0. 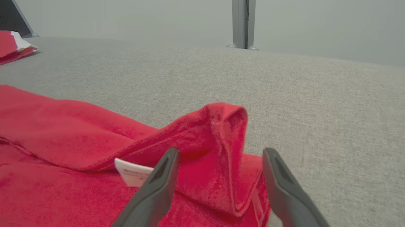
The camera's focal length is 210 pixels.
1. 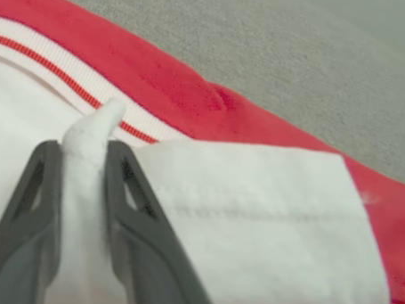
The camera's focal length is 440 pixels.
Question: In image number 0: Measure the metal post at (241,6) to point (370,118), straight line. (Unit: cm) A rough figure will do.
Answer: 53 centimetres.

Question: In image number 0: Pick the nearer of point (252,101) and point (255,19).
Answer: Point (252,101).

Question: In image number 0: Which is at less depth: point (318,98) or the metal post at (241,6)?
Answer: Point (318,98).

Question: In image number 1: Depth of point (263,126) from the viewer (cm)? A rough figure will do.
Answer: 18 centimetres.

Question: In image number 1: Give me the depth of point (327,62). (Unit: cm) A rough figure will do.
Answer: 30 centimetres.

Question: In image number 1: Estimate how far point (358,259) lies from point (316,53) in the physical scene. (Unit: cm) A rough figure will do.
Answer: 20 centimetres.

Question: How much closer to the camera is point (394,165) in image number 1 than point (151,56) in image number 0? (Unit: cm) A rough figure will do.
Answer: 7 centimetres.

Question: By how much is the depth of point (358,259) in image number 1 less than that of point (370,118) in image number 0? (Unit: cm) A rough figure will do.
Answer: 5 centimetres.

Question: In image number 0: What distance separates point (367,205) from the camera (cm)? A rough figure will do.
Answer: 12 centimetres.

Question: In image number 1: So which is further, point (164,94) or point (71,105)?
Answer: Point (164,94).

